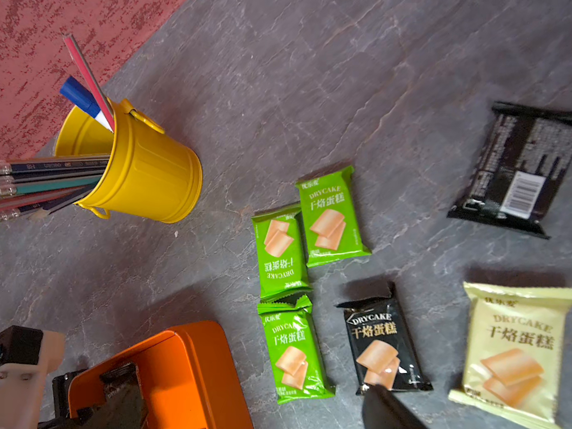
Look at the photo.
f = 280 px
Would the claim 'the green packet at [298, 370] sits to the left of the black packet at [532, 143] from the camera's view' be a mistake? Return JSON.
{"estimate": "no"}
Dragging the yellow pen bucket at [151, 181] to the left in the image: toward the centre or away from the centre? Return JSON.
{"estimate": "away from the centre"}
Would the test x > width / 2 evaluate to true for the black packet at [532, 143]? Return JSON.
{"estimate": "yes"}
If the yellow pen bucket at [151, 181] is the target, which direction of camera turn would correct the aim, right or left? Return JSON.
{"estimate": "left"}
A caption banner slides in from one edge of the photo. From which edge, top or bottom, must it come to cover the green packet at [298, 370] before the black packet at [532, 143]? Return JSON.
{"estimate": "bottom"}
